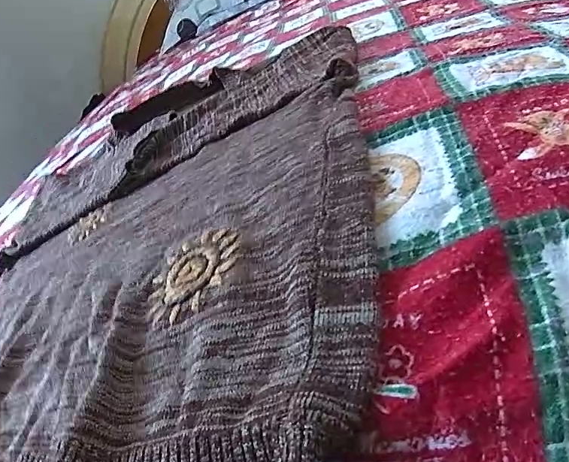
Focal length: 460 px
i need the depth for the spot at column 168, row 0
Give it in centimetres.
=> It's 173.1 centimetres away.
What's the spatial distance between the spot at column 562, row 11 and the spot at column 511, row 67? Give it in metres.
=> roughly 0.189 metres
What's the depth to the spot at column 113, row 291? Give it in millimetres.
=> It's 245 millimetres away.
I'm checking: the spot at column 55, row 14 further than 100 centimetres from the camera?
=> Yep.
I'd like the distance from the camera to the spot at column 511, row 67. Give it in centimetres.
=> I'd estimate 24.0 centimetres.
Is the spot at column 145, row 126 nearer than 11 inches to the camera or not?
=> Nope.
